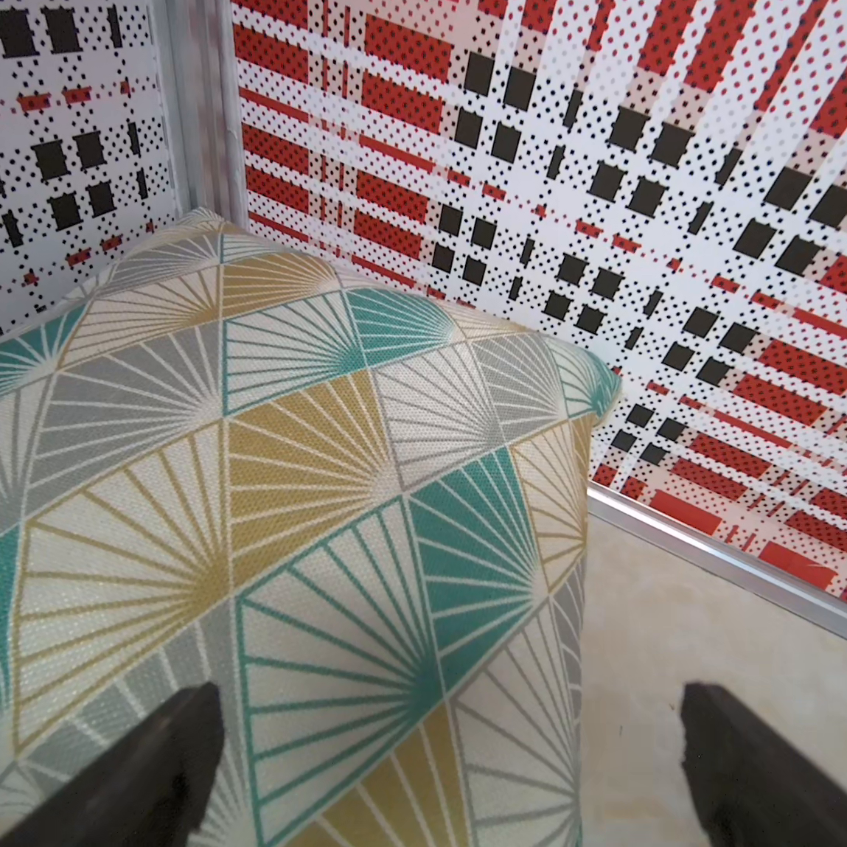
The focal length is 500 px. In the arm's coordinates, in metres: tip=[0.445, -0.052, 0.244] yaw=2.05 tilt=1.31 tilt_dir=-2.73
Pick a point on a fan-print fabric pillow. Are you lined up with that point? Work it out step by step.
Fan-print fabric pillow: at (250, 480)
Spot straight below the gripper: (377, 826)
Offset right in the image ≈ -0.065 m
Offset up in the image ≈ 0.097 m
Image right, in the arm's axes = (cos(yaw), sin(yaw)) = (cos(2.05), sin(2.05)) = (-0.461, 0.887)
Image up, in the arm's axes = (-sin(yaw), cos(yaw)) = (-0.887, -0.461)
Move = offset right * image right + offset up * image up = -0.065 * (-0.461, 0.887) + 0.097 * (-0.887, -0.461) = (-0.056, -0.102) m
Goal = tip + move = (0.445, -0.052) + (-0.056, -0.102) = (0.389, -0.154) m
Distance to move = sqrt((-0.056)^2 + (-0.102)^2) = 0.116 m
Lined up (within 0.02 m)? 0.116 >= 0.02, so no
